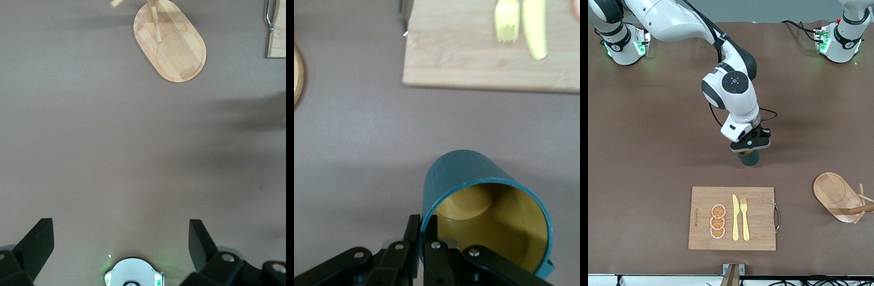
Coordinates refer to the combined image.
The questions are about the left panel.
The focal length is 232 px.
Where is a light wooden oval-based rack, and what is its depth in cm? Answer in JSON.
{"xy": [172, 50], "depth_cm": 59.6}
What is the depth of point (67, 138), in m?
0.665
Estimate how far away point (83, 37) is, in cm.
60.4
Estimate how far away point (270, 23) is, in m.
0.577
